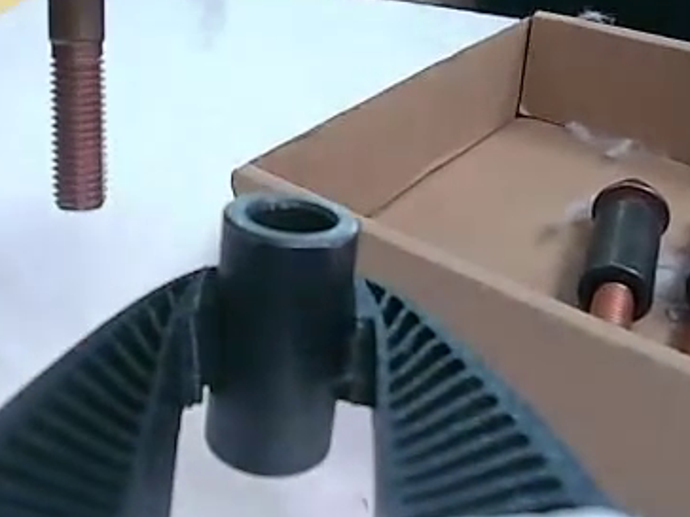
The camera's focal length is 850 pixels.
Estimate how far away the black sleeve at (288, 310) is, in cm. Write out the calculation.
True span ~ 4.1 cm
Edges: (288, 196), (288, 476)
Span in pixels = 476 - 196 = 280 px
Depth = focal length * true span / span in pixels = 850 * 4.1 / 280 = 12.4 cm
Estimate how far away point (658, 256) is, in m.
0.245
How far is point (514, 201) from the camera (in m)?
0.273
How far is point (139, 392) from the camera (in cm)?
10.0
